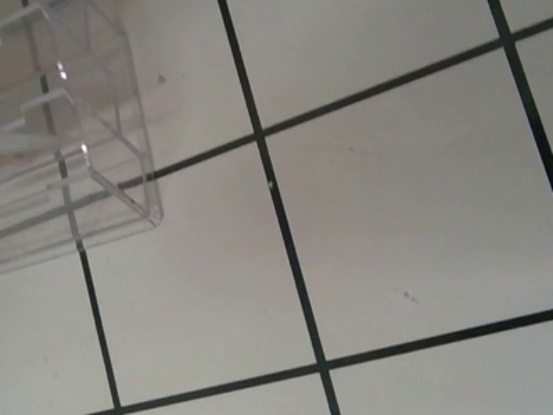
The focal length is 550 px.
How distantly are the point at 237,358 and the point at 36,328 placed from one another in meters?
0.11

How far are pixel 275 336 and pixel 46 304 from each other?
0.12 meters

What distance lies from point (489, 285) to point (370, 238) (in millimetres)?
47

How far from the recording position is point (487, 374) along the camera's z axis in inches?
7.93

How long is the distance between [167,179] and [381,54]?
105 mm

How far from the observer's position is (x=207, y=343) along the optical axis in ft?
0.77

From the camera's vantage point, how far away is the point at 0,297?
26.9 centimetres

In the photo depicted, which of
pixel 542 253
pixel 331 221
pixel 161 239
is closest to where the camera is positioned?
pixel 542 253

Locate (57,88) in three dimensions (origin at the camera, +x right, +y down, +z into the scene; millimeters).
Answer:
(-109, -59, 270)

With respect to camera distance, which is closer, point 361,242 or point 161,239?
point 361,242

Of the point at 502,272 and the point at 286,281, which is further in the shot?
the point at 286,281

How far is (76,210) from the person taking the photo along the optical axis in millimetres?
259

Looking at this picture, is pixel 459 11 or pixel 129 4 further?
pixel 129 4

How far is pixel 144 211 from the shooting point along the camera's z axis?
249 mm

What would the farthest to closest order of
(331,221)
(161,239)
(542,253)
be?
(161,239)
(331,221)
(542,253)

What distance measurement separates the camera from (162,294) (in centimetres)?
24.2

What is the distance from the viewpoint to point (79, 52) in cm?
26.8

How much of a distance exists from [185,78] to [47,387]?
163mm

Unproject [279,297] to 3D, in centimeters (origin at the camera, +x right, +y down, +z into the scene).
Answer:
(0.1, 3.8, 22.7)

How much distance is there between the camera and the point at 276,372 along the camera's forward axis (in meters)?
0.22

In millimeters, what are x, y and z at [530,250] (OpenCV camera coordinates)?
(91, 16, 203)

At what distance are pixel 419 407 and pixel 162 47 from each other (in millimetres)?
190

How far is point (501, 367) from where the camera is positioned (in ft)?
0.66
